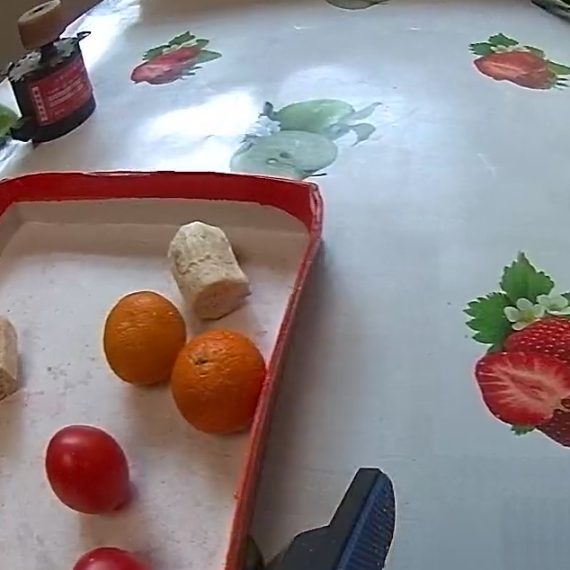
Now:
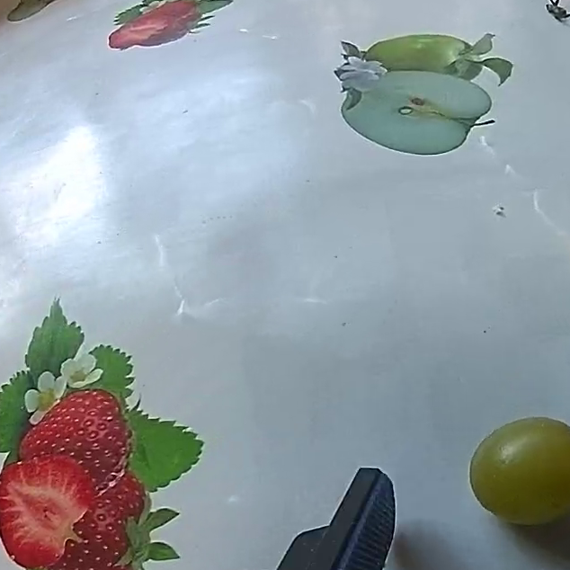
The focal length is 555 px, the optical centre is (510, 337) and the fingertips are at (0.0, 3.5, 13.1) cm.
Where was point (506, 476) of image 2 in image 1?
out of view
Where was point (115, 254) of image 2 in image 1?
[565, 236]
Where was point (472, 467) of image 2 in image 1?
out of view
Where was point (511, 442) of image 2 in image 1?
out of view
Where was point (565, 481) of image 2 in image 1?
out of view
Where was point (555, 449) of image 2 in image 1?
out of view
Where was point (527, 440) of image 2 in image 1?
out of view
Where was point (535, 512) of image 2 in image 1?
out of view
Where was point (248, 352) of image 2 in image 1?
out of view
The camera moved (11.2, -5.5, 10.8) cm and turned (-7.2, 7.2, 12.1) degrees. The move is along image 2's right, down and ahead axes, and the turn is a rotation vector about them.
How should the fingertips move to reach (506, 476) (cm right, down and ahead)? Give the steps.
Match in image 1: out of view, so can't triangulate
Estimated depth ≈ 12.0 cm
Right of the camera = (x - centre x) × depth / focal length = (506 - 510) × 12.0 / 555 = -0.1 cm
Down from the camera = (y - centre y) × depth / focal length = (476 - 337) × 12.0 / 555 = 3.0 cm
From the fingertips = (right, down, depth) - fingertips = (-0.1, 3.0, 12.0) - (0.0, 3.5, 13.1) = (-0.1, -0.5, -1.1) cm
Between the fingers? yes
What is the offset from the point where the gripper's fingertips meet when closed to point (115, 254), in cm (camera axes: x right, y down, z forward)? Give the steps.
Match in image 1: (565, 236)
Lens distortion: too large to triangulate
Estimated depth ≈ 15.1 cm
Right of the camera ≈ -13.3 cm
Down from the camera ≈ -2.8 cm
From the fingertips = (right, down, depth) - fingertips = (-13.3, -2.8, 15.1) - (0.0, 3.5, 13.1) = (-13.3, -6.3, 2.0) cm
Between the fingers? no
